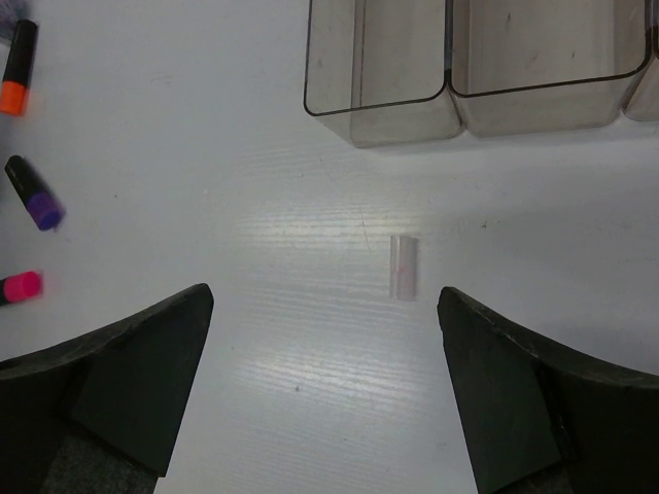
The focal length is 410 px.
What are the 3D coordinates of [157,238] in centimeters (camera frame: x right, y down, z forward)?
(-15.3, -0.6, 34.2)

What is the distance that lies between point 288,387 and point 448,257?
0.140 meters

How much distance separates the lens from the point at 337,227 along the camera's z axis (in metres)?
0.273

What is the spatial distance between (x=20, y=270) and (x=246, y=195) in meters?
0.297

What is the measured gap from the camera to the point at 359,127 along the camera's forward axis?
9.30 inches

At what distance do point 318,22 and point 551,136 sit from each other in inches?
5.68

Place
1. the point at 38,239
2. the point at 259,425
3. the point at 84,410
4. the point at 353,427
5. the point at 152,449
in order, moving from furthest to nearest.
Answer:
the point at 38,239 → the point at 259,425 → the point at 353,427 → the point at 152,449 → the point at 84,410

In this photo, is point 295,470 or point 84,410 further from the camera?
point 295,470

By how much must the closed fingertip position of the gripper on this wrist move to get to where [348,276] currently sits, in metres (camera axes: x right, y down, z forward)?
(0.012, 0.002, 0.118)

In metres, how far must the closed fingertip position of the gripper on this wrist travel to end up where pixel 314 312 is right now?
0.129

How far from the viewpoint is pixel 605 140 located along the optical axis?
0.212m

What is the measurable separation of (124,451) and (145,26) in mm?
398

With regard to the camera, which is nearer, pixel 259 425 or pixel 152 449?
pixel 152 449

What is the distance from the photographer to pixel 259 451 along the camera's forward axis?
0.284m

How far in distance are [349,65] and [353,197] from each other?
89 millimetres

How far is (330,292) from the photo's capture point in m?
0.272

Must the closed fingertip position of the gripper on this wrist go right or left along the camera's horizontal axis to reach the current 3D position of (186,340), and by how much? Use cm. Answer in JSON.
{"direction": "left", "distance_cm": 4.2}

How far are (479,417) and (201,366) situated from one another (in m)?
0.255

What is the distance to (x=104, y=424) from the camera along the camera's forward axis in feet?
0.273

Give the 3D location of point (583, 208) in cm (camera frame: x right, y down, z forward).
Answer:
(13.1, -2.0, 21.4)

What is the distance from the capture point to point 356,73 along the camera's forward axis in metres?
0.277

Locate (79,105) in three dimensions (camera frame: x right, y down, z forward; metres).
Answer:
(-0.260, -0.141, 0.404)

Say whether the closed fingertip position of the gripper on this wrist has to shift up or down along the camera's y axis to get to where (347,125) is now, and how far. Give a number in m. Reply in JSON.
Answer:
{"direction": "up", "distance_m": 0.088}

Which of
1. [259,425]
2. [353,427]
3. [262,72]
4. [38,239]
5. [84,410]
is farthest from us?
[38,239]

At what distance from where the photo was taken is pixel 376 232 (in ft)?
0.858

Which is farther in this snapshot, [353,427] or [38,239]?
[38,239]

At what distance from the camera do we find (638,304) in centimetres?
20.1
